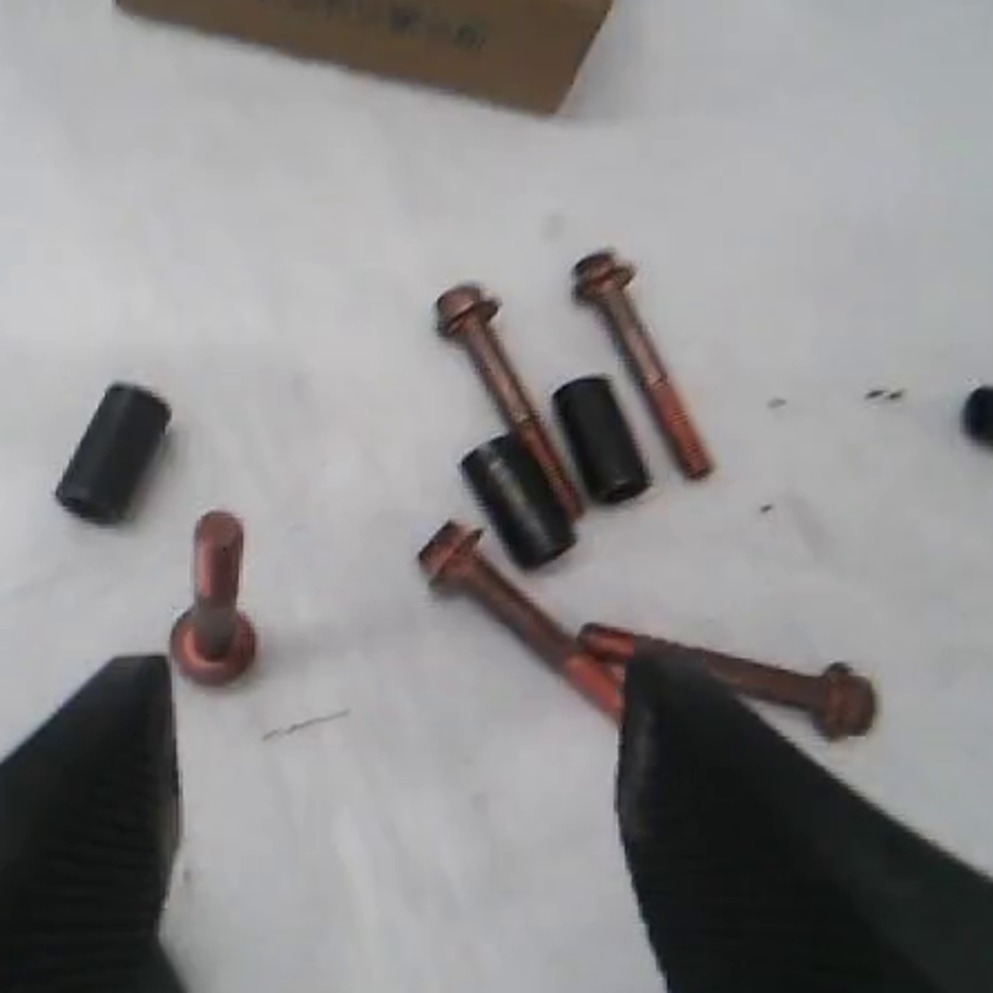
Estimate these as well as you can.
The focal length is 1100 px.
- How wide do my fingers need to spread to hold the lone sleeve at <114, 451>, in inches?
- About 0.7 inches.
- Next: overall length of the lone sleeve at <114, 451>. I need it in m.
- Best guess, 0.036 meters.
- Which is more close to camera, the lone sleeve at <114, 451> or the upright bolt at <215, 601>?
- The upright bolt, by the look of it.
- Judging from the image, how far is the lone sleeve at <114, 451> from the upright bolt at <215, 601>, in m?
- Around 0.058 meters.
